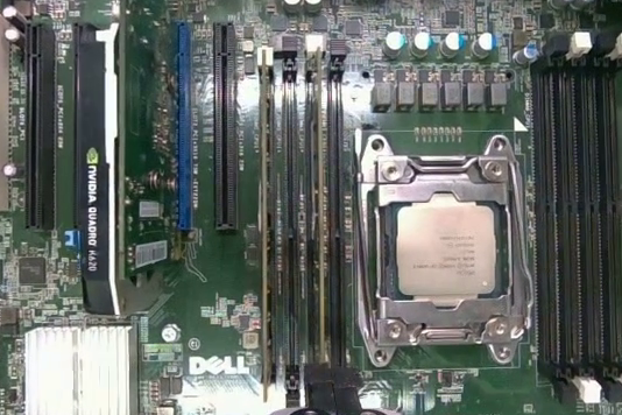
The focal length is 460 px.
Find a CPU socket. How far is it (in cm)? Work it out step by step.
Location: (444, 278)
Edge pixels: (443, 156), (443, 344)
Size in the image = 344 − 156 = 188 px
Physical size ≈ 8.3 cm
Distance from the camera = focal length × physical size ÷ size in the image = 460 × 8.3 ÷ 188 = 20.3 cm
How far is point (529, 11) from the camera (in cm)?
21.2
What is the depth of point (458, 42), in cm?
20.2
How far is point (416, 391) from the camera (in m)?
0.206
